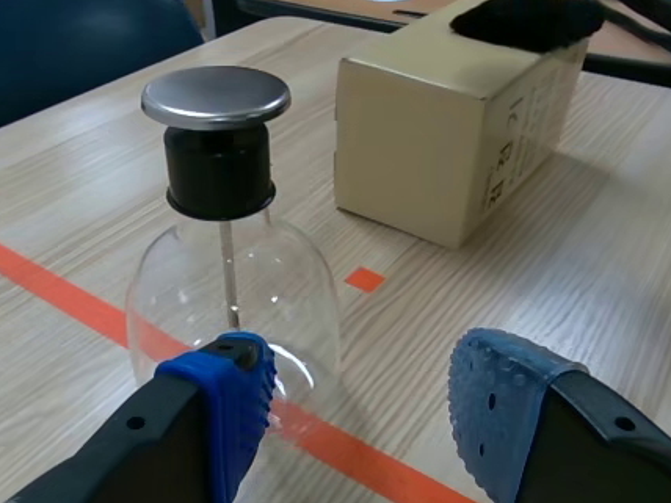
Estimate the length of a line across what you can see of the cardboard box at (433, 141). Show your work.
Real size ≈ 12.5 cm
Endpoints: (402, 228), (472, 39)
Apparent size = √((472 − 402)² + (228 − 39)²) = 202 px
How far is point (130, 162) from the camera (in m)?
0.496
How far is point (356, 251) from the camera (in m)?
0.400
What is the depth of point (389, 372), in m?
0.320
